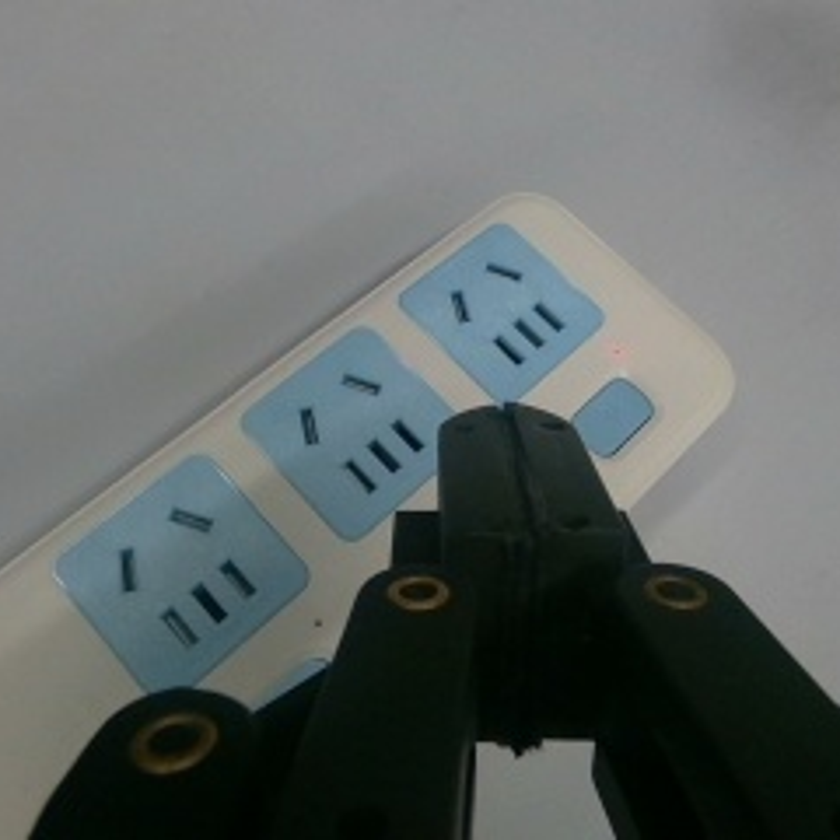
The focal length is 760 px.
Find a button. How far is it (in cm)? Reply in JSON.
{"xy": [614, 414], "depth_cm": 15.8}
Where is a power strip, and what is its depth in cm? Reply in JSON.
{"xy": [187, 586], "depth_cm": 13.5}
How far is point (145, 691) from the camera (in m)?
0.128
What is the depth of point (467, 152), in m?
0.217
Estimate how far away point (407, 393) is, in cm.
15.4
